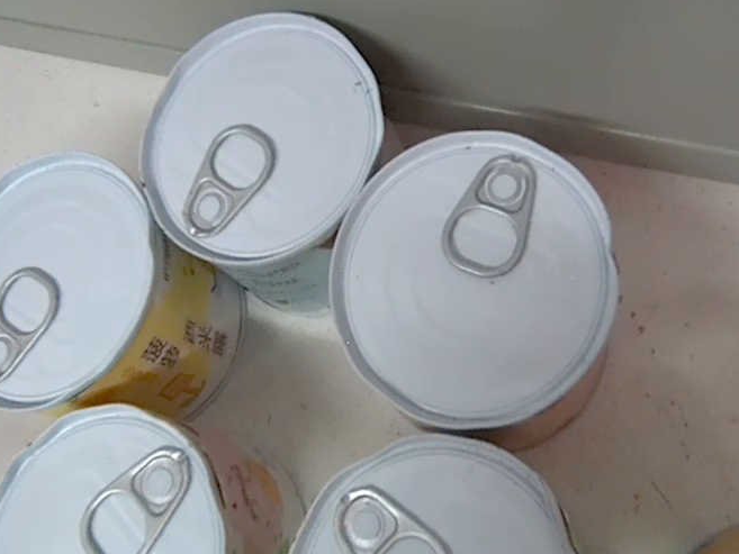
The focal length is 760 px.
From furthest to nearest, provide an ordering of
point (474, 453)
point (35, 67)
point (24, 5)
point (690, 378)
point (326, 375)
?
point (35, 67), point (24, 5), point (326, 375), point (690, 378), point (474, 453)

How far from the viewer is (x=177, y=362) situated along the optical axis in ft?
0.787

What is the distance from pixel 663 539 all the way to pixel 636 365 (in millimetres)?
49

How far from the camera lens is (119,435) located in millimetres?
211

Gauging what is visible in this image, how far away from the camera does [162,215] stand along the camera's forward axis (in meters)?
0.225

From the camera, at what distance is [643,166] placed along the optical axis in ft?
0.825

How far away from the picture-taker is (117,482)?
20.6 cm

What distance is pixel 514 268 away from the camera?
0.192 m

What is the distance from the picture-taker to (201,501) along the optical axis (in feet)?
0.655

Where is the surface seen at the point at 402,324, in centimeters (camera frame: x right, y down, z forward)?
(0.9, 1.2, 19.6)

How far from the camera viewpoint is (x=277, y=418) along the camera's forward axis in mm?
263

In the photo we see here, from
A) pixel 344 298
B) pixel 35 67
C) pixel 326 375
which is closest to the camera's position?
pixel 344 298

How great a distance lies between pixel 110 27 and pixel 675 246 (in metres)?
0.221

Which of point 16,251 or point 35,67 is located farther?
point 35,67

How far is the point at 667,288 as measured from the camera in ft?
0.785

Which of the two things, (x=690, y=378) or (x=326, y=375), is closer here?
(x=690, y=378)

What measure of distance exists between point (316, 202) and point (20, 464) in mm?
107

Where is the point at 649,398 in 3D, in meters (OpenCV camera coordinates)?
(0.087, 0.036, 0.232)

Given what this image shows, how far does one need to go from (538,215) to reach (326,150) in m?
0.063

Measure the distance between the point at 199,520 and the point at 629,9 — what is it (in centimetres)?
16.2

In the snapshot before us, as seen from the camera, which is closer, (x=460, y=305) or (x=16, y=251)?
(x=460, y=305)

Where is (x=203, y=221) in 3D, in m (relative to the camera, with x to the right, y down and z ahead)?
(-0.048, -0.015, 0.222)
